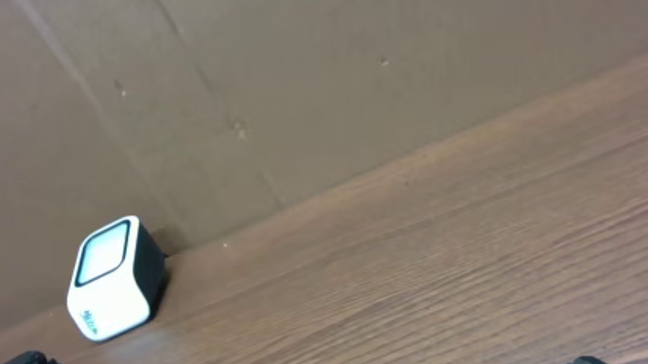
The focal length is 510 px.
How much further from the camera does point <417, 153> appear to be than point <578, 125>? Tell me briefly. Answer: I'd say 11.9 centimetres.
Find the depth of point <63, 19>. Tell me briefly. Answer: I'd estimate 58.0 centimetres.
Depth of point <461, 231> from the viewer? Tell me briefly. Answer: About 44.2 centimetres from the camera.
How far back from the lens is point <108, 291>? Tell me briefly. Answer: Point <108, 291> sits about 55.3 centimetres away.
Check whether the distance from the camera to point <434, 47> exceeds 120 centimetres. Return a boolean. Answer: False
Looking at this photo, what's the depth of point <81, 296>? Tell me briefly. Answer: Somewhere near 56.0 centimetres.
Point <81, 296> is how far from point <434, 47>? Tell me briefly. Answer: Around 48.4 centimetres.
